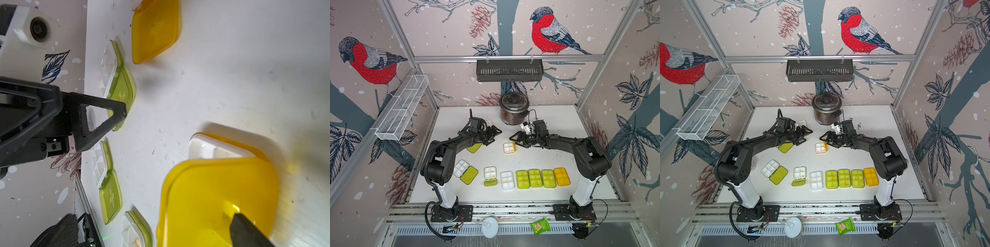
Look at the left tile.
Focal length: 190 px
> Is the embossed cross at (112, 201) less than 7 inches away from the gripper tips or not? True or false?
False.
